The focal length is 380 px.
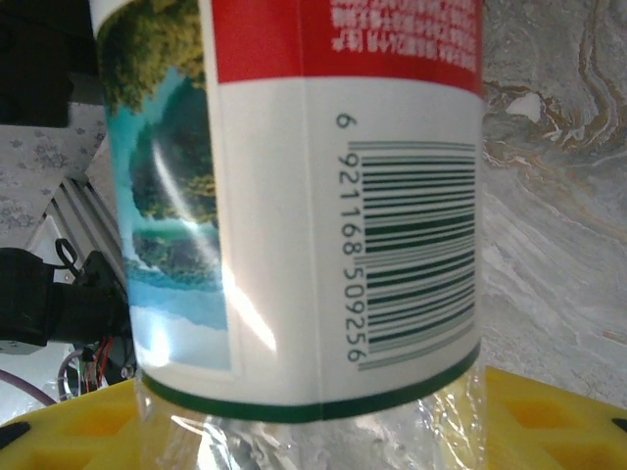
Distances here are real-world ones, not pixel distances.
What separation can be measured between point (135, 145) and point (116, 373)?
16.11 inches

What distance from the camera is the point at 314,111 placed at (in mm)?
53

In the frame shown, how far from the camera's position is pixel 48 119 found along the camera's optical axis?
98 mm

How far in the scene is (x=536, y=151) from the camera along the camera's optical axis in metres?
0.234

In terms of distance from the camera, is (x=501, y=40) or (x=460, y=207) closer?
(x=460, y=207)

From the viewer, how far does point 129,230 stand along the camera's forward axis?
6.5 centimetres

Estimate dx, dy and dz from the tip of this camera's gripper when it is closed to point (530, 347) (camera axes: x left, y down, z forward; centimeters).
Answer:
(-11.8, 2.6, 11.6)

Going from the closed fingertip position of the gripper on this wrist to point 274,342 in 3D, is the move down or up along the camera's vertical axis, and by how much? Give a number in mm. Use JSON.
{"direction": "up", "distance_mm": 20}

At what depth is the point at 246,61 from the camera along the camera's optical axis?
0.170 ft

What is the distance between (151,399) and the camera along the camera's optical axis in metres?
0.066

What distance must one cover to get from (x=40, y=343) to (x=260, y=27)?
416 mm

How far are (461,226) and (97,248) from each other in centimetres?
54.2

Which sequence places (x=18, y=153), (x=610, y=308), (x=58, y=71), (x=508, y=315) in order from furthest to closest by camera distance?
(x=18, y=153) → (x=508, y=315) → (x=610, y=308) → (x=58, y=71)

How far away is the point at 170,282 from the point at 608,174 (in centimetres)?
24.2

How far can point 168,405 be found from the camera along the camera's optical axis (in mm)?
64

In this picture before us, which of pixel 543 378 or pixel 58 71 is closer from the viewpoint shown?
pixel 58 71

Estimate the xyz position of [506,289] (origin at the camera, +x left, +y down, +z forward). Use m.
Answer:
(-0.112, 0.032, 0.224)

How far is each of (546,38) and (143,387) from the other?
30.1cm

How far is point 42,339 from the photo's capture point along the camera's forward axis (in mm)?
357

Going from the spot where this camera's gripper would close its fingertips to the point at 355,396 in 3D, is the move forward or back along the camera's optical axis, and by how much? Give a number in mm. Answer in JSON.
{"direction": "back", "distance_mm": 35}

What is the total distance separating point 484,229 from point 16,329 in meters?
0.389

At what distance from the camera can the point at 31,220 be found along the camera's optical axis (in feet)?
2.061

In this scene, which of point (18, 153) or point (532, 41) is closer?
point (532, 41)

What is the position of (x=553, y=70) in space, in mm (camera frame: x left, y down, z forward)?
(-151, -105, 241)

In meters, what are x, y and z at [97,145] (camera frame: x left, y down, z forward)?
(0.364, -0.151, 0.636)

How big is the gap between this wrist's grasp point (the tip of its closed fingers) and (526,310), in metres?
0.170

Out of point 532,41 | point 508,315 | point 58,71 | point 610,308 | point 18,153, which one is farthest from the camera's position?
point 18,153
